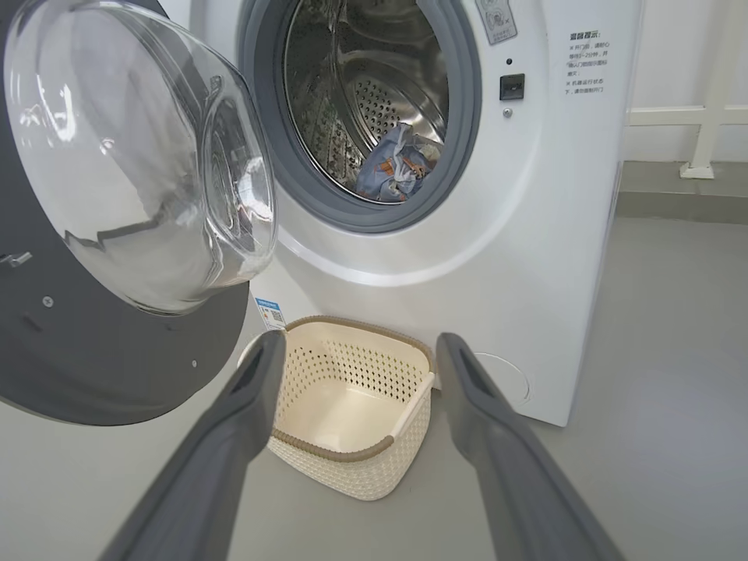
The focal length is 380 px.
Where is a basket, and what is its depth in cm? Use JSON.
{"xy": [349, 476], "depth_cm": 42.6}
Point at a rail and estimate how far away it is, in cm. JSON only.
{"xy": [730, 117], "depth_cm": 77.5}
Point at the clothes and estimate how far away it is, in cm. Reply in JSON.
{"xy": [396, 167], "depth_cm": 52.7}
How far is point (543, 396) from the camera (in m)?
0.49
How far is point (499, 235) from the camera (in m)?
0.40
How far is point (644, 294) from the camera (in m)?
0.71
